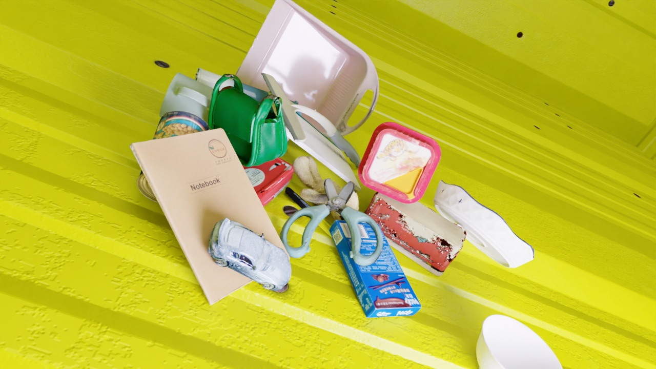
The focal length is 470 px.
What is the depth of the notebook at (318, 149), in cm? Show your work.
Opposite edges: (285, 128), (360, 185)
True size across the view ~ 17.9 cm
Apparent size = sqrt((360 - 285)**2 + (185 - 128)**2) = 94 px
Depth = focal length * true size / apparent size = 470 * 17.9 / 94 = 89.5 cm
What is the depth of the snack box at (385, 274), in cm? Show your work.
Opposite edges: (342, 220), (393, 316)
True size across the view ~ 15.9 cm
Apparent size = sqrt((393 - 342)**2 + (316 - 220)**2) = 109 px
Depth = focal length * true size / apparent size = 470 * 15.9 / 109 = 68.6 cm
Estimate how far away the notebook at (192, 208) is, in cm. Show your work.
Opposite edges: (173, 136), (249, 283)
True size across the view ~ 20.9 cm
Apparent size = sqrt((249 - 173)**2 + (283 - 136)**2) = 165 px
Depth = focal length * true size / apparent size = 470 * 20.9 / 165 = 59.5 cm
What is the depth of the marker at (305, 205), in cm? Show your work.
Opposite edges: (286, 187), (328, 226)
True size across the view ~ 9.2 cm
Apparent size = sqrt((328 - 286)**2 + (226 - 187)**2) = 57 px
Depth = focal length * true size / apparent size = 470 * 9.2 / 57 = 75.9 cm
